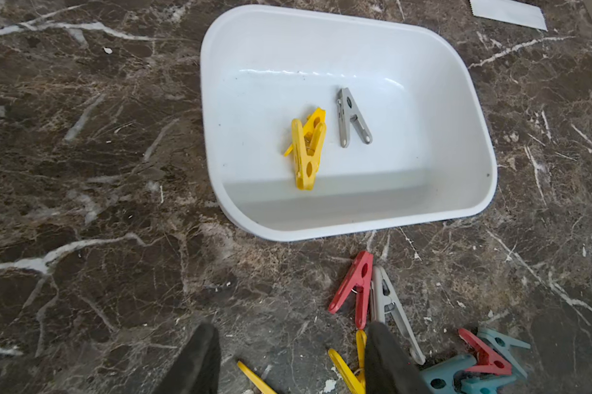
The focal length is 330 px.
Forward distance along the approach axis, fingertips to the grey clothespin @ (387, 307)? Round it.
13 cm.
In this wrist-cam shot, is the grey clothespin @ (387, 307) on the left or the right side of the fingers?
Right.
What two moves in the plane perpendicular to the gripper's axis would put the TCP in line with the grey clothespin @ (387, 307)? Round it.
Right: 8 cm, down: 14 cm.
